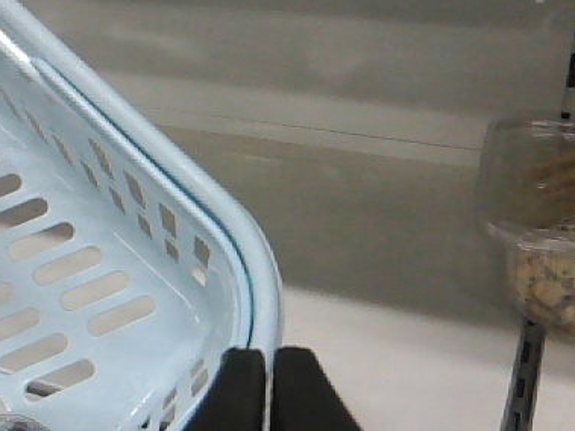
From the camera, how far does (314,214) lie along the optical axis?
0.616 metres

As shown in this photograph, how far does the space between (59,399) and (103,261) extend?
0.209 ft

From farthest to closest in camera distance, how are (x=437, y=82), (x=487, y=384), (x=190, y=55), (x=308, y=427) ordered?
1. (x=190, y=55)
2. (x=437, y=82)
3. (x=487, y=384)
4. (x=308, y=427)

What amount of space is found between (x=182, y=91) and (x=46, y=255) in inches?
16.72

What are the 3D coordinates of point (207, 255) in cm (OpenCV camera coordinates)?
(-2.4, 1.2, 22.8)

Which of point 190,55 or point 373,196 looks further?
point 190,55

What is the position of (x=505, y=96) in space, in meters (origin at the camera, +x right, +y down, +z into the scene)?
(0.176, -0.096, 0.612)

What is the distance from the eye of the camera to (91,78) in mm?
206

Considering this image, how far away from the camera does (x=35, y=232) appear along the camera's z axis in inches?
13.55

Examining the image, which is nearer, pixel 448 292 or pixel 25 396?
pixel 25 396

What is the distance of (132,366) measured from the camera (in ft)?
1.070

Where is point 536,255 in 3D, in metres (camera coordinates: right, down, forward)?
(0.143, 0.023, 0.436)

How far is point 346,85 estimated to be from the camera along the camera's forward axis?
666 millimetres

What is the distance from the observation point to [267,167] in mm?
688

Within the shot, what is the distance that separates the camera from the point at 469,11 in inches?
23.08

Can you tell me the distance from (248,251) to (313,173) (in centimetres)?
48.4

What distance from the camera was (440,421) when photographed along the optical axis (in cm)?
42.8

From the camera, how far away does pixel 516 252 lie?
442 millimetres

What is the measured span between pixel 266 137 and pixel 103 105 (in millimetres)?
527

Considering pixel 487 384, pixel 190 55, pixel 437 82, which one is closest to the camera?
pixel 487 384

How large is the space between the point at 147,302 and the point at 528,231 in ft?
0.739

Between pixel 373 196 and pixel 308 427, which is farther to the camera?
pixel 373 196
